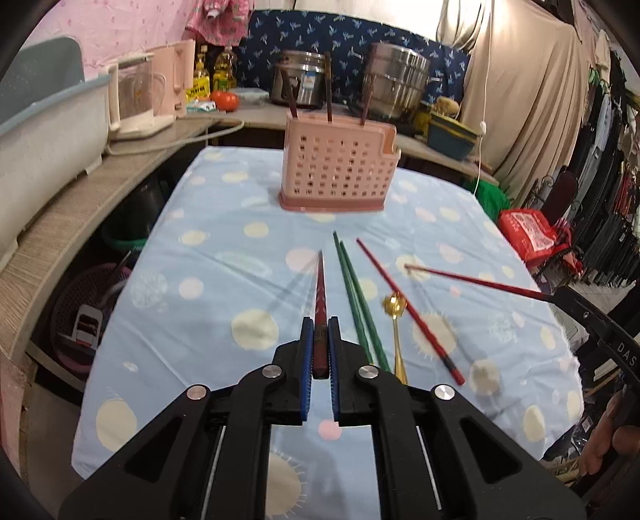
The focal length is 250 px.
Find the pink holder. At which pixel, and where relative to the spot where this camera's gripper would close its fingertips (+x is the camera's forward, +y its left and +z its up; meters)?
(334, 168), offset (0.216, -0.021, 0.169)

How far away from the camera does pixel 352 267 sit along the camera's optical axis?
1.019 ft

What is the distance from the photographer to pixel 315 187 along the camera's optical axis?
14.33 inches

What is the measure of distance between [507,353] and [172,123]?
86.0 centimetres

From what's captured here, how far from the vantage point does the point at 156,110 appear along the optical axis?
1.568 ft

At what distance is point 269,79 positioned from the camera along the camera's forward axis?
1.027 metres

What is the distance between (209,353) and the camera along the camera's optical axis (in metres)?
0.199

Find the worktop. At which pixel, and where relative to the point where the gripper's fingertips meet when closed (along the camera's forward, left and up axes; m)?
[200, 280], offset (0.126, 0.136, 0.011)

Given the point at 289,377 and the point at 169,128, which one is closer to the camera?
the point at 289,377

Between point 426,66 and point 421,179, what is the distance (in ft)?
1.867

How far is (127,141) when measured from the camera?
401 millimetres

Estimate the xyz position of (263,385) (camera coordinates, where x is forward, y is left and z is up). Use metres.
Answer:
(0.068, 0.018, -0.039)

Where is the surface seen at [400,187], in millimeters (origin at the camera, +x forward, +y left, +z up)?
(523, -181, 165)

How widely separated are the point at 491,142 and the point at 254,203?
1.359 m

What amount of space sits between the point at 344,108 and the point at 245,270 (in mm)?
1114

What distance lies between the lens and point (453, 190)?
1.966 ft

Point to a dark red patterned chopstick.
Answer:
(320, 296)

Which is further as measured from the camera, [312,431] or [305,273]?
[305,273]

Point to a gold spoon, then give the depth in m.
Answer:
(395, 313), 0.266 m

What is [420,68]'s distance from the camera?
2.222 ft

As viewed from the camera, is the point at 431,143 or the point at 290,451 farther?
the point at 431,143
